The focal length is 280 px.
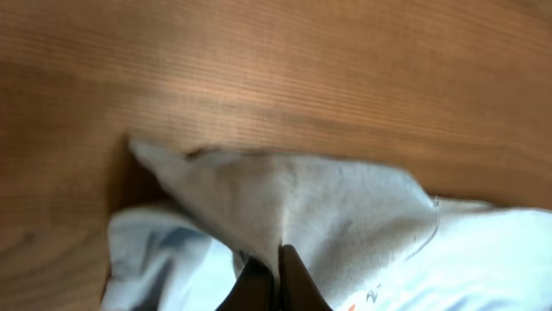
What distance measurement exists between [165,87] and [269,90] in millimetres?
71

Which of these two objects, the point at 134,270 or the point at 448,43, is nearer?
the point at 134,270

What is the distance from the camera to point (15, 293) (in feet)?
0.518

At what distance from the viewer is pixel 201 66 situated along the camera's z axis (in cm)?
18.2

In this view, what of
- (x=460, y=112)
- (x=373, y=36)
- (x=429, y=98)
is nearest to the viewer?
(x=373, y=36)

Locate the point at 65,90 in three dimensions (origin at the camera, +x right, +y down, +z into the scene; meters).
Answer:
(-0.118, -0.037, 0.154)

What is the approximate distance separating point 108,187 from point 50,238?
4.1 cm

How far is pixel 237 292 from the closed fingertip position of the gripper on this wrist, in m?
0.035

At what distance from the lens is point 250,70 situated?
196 millimetres

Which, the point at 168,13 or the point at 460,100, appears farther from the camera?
the point at 460,100

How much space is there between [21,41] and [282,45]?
15.0 centimetres

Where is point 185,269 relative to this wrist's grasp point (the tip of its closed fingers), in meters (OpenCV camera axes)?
(-0.061, 0.043, 0.094)

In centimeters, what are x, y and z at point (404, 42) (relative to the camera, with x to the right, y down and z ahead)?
(11.4, -10.2, 25.0)

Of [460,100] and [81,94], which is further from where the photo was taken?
[460,100]

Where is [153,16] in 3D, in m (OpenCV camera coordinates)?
(-0.075, -0.084, 0.167)

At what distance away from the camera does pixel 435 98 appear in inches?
10.90

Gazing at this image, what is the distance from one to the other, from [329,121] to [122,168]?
153 millimetres

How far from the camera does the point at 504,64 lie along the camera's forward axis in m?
0.316

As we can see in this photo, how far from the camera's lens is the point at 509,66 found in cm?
32.0

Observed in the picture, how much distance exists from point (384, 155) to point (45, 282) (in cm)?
26.5

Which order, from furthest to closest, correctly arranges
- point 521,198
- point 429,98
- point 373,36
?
point 521,198 > point 429,98 > point 373,36

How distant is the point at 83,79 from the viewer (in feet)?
0.515

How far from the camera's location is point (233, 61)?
0.624 feet

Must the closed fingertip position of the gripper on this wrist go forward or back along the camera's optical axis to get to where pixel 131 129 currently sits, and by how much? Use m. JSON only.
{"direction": "forward", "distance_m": 0.075}

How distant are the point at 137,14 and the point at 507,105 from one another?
394mm

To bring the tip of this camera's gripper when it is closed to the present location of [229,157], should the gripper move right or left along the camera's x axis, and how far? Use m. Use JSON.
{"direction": "left", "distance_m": 0.032}

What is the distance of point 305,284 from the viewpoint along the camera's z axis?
65 mm
